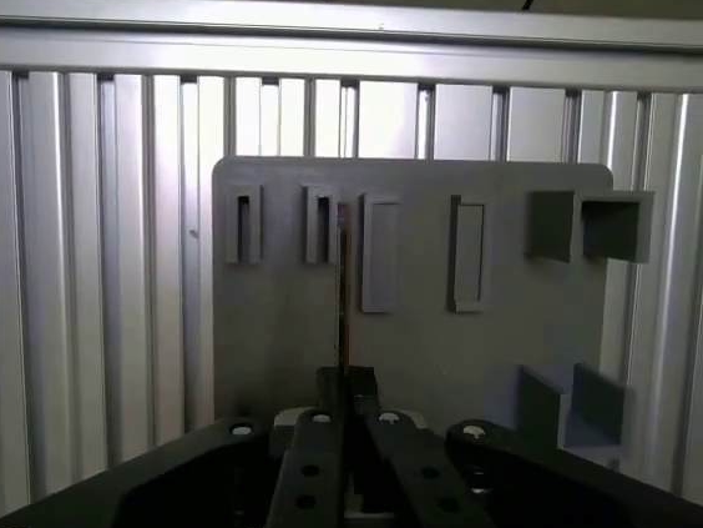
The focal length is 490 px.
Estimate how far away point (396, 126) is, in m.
0.248
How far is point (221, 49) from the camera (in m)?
0.239
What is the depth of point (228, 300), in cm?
24.3
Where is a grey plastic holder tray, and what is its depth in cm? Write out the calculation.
Position in the image: (480, 256)
Edge pixels: (214, 268), (603, 313)
Apparent span = sqrt((603 - 214)^2 + (313 - 268)^2) = 392 px
Actual span ≈ 20.6 cm
Distance = focal length * actual span / apparent span = 490 * 20.6 / 392 = 25.8 cm
